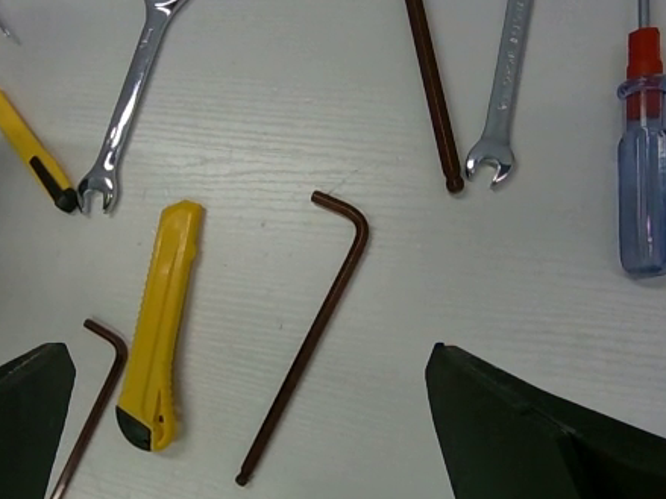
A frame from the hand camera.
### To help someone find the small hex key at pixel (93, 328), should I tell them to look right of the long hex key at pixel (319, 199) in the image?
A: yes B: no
B

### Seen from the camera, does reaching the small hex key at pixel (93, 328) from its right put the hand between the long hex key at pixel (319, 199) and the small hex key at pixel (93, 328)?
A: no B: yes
B

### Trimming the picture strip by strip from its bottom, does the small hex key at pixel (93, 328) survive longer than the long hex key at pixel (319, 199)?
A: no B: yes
A

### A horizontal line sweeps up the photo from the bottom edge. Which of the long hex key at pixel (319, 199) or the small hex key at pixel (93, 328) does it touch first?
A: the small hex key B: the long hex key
A

